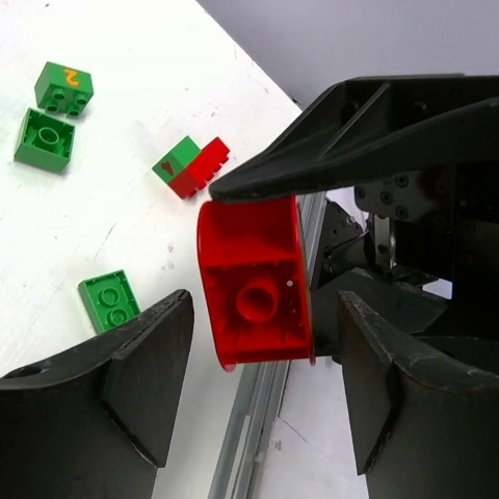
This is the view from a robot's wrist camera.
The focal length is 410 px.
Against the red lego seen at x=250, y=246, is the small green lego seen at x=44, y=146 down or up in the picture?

up

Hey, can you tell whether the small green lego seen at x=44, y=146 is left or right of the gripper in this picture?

left

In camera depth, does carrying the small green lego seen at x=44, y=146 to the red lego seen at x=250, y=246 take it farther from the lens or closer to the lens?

closer

